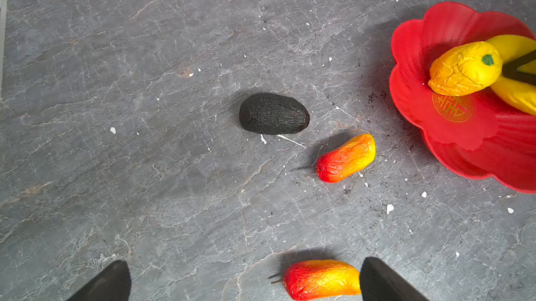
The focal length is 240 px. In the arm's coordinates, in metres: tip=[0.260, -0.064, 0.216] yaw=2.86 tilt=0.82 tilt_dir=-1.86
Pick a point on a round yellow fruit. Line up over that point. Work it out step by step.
Round yellow fruit: at (466, 69)
Where the gripper would land: (241, 250)
Offset right in the picture ≈ 0.288 m
Offset up in the picture ≈ 0.201 m
Picture right, in the arm's axes = (cos(yaw), sin(yaw)) = (cos(2.86), sin(2.86)) = (-0.961, 0.278)
Picture up, in the arm's axes = (-sin(yaw), cos(yaw)) = (-0.278, -0.961)
Move = offset right * picture right + offset up * picture up = 0.288 * (-0.961, 0.278) + 0.201 * (-0.278, -0.961) = (-0.333, -0.113) m
New position = tip + move = (0.260, -0.064) + (-0.333, -0.113) = (-0.073, -0.177) m
Distance to move = sqrt((-0.333)^2 + (-0.113)^2) = 0.352 m
Lined up to begin with (within 0.02 m)? 0.352 >= 0.02, so no
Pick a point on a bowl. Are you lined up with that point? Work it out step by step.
Bowl: at (488, 140)
Where the gripper would land: (241, 250)
Offset right in the picture ≈ 0.344 m
Offset up in the picture ≈ 0.130 m
Picture right, in the arm's axes = (cos(yaw), sin(yaw)) = (cos(2.86), sin(2.86)) = (-0.961, 0.278)
Picture up, in the arm's axes = (-sin(yaw), cos(yaw)) = (-0.278, -0.961)
Move = offset right * picture right + offset up * picture up = 0.344 * (-0.961, 0.278) + 0.130 * (-0.278, -0.961) = (-0.367, -0.029) m
New position = tip + move = (0.260, -0.064) + (-0.367, -0.029) = (-0.107, -0.093) m
Distance to move = sqrt((-0.367)^2 + (-0.029)^2) = 0.368 m
Lined up (within 0.02 m)? 0.368 >= 0.02, so no
